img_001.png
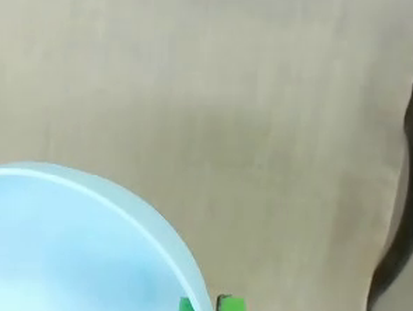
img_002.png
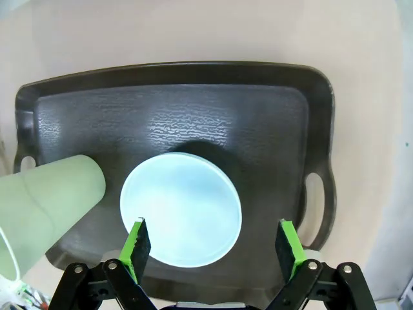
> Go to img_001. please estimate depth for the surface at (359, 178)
It's about 28.1 centimetres away.
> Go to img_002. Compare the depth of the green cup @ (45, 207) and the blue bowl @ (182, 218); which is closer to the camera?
The closer one is the green cup.
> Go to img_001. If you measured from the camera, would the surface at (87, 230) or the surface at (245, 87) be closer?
The surface at (87, 230) is closer.
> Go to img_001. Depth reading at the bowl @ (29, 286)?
16.2 centimetres.
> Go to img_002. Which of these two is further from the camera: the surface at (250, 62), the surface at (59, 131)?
The surface at (59, 131) is farther.
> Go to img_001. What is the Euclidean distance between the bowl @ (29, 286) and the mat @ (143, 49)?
Looks like 16.2 centimetres.
